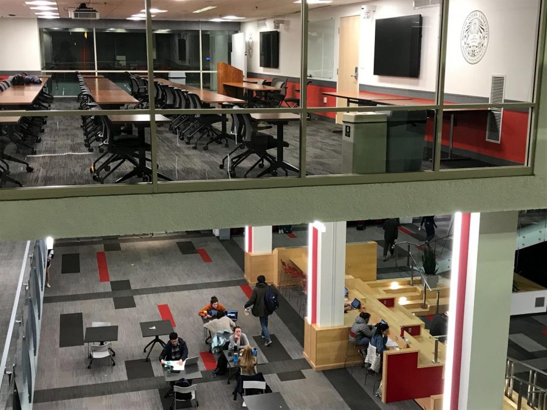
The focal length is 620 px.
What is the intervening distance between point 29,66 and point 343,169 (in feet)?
14.9

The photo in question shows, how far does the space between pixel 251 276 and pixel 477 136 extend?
30.6 feet

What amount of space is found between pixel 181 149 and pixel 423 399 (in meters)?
6.87

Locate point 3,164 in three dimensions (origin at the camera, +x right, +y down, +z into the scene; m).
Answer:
(-2.32, -0.34, 5.32)

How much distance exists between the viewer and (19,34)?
7.52 meters

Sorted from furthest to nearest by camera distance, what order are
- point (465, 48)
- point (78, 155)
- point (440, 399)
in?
point (440, 399) > point (465, 48) > point (78, 155)

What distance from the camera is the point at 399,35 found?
8203 mm

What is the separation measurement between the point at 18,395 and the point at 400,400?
603 centimetres

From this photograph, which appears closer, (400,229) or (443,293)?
(443,293)

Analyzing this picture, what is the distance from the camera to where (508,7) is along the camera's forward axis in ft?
24.2

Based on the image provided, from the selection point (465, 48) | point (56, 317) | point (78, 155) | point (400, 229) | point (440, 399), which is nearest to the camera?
point (78, 155)

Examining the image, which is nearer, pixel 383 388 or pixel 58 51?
pixel 58 51

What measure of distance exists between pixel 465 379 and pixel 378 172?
287 cm

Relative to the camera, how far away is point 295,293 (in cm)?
1506

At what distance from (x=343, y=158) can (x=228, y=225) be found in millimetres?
1363

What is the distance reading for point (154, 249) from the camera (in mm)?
17797

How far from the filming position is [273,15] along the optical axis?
21.5 feet

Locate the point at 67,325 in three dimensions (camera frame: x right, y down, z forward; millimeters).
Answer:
(-4298, 2519, 12938)

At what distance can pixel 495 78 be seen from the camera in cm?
702

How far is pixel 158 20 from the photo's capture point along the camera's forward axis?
5.73 meters

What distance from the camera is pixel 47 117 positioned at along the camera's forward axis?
550 centimetres

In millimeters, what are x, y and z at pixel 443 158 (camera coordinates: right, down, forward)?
(1774, -487, 6465)

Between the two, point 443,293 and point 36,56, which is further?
point 443,293
